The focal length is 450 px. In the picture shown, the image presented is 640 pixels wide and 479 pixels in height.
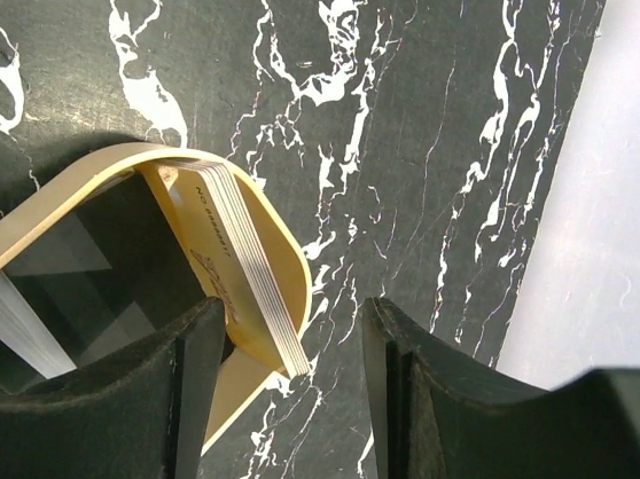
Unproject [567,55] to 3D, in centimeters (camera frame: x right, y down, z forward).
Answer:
(18.0, -13.4, 33.0)

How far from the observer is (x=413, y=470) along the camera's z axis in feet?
0.264

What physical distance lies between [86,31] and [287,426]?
21.3cm

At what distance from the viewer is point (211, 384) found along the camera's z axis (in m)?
0.123

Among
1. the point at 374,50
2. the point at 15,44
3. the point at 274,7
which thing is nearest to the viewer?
the point at 15,44

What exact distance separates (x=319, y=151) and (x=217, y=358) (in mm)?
121

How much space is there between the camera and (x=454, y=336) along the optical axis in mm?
337

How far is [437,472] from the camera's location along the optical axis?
0.216 ft

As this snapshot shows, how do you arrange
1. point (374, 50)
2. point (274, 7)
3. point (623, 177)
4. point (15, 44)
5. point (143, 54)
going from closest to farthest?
point (15, 44)
point (143, 54)
point (274, 7)
point (374, 50)
point (623, 177)

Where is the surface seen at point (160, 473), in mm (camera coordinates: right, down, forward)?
(-29, 42, 79)

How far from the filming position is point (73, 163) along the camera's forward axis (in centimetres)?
14.7

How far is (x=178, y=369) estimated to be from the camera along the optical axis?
9.1 cm

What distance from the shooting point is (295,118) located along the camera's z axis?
0.675ft

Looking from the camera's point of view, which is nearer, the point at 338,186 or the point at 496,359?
the point at 338,186

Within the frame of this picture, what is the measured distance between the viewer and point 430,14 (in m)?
0.240

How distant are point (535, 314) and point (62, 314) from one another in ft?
1.221

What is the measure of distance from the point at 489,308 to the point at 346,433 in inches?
6.03

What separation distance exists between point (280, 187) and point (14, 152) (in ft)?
0.341

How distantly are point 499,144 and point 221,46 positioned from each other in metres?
0.206

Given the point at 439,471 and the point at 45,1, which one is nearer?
the point at 439,471

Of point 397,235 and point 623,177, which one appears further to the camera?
point 623,177

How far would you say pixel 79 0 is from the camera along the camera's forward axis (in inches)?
5.74

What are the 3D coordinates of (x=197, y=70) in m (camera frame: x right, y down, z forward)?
(-0.047, -0.065, 0.174)
